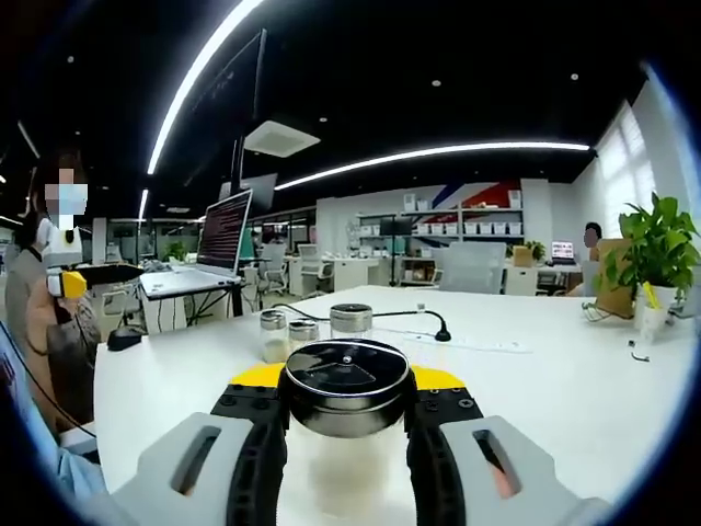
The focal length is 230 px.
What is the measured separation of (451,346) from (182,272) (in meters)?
0.836

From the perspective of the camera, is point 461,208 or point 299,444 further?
point 461,208

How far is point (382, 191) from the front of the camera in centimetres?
551.3

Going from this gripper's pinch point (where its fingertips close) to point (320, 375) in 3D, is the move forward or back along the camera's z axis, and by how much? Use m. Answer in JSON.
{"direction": "back", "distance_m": 0.039}

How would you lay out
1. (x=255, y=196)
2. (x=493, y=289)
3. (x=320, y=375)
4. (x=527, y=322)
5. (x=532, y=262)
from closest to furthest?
(x=320, y=375), (x=527, y=322), (x=493, y=289), (x=255, y=196), (x=532, y=262)

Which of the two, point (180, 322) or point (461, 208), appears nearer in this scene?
point (180, 322)

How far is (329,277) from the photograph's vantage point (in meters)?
3.958

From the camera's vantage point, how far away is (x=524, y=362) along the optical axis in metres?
0.304

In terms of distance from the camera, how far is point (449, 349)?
1.372 ft

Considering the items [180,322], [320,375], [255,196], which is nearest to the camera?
[320,375]

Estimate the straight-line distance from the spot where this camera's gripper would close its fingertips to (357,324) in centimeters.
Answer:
15.0

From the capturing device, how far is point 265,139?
2869 millimetres

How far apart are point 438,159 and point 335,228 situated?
2946 mm

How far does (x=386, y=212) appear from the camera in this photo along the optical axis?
549.2 cm

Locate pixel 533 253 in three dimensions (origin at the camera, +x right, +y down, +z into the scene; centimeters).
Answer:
(232.9, -10.9, 221.8)

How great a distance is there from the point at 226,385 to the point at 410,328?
44.5cm

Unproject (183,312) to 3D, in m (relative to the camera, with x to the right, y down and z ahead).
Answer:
(-1.405, 0.430, 1.570)

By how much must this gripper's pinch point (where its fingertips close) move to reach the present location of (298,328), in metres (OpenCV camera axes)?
(-0.084, 0.040, 0.194)

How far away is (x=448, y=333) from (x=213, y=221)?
2.646ft

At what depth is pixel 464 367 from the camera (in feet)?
1.094

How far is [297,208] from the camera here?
601.3 centimetres

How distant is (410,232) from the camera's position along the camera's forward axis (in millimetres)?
3948

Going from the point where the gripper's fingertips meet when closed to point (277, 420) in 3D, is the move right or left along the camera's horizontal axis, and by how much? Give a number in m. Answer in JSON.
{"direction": "left", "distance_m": 0.035}

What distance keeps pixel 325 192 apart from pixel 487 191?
3938mm

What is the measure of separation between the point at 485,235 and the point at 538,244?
2078mm

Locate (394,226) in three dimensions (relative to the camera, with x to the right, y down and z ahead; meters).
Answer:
(0.814, -0.636, 3.987)

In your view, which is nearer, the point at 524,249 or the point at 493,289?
the point at 493,289
